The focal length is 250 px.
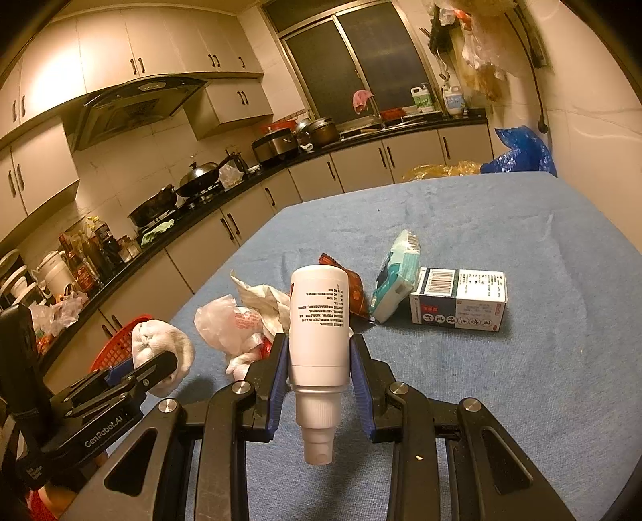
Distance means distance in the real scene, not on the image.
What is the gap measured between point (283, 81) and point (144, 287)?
1992 mm

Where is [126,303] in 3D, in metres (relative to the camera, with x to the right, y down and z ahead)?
(-0.713, 0.101, 0.718)

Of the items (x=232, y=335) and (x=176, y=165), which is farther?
(x=176, y=165)

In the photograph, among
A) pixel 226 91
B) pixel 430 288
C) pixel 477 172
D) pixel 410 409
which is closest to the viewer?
pixel 410 409

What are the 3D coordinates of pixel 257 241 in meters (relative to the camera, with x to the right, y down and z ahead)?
(-0.120, -0.073, 0.488)

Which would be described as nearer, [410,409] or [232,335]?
[410,409]

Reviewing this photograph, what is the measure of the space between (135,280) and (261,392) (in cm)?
96.3

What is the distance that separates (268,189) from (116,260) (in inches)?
39.07

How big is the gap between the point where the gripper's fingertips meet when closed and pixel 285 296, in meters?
0.06

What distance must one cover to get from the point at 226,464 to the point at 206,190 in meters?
1.58

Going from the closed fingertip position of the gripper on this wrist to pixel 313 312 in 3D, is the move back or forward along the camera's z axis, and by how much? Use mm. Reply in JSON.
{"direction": "back", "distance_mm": 24}

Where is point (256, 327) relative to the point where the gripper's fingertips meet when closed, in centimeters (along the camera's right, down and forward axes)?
(-5.1, 0.6, 7.2)

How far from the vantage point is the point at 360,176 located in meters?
1.50

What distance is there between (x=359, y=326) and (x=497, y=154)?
1435 millimetres

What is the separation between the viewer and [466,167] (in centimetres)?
69.4

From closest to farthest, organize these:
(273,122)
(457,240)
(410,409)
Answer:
(410,409), (457,240), (273,122)

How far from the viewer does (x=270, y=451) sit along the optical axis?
5.29 inches

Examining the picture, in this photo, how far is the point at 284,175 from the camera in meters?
1.61

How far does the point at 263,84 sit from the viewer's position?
170.3cm

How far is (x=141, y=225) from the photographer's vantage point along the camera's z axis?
1.01 m

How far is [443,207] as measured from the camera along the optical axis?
0.34m

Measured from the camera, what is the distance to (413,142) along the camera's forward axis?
1224mm

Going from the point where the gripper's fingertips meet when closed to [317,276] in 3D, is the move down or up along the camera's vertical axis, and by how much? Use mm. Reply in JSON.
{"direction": "up", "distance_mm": 37}

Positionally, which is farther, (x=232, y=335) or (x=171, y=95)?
(x=171, y=95)

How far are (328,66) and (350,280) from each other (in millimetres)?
2197

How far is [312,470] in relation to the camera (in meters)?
0.12

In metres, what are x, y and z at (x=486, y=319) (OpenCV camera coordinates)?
(0.125, 0.031, 0.147)
